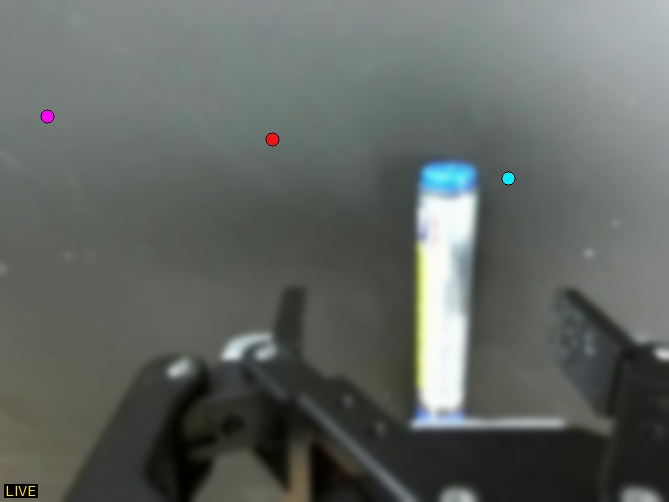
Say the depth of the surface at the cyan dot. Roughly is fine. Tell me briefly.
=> 7 inches or so.
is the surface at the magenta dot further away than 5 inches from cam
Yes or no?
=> yes
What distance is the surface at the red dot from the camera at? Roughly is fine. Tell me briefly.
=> Maybe 7 inches.
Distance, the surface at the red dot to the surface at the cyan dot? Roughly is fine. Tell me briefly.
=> The distance is about 3 inches.
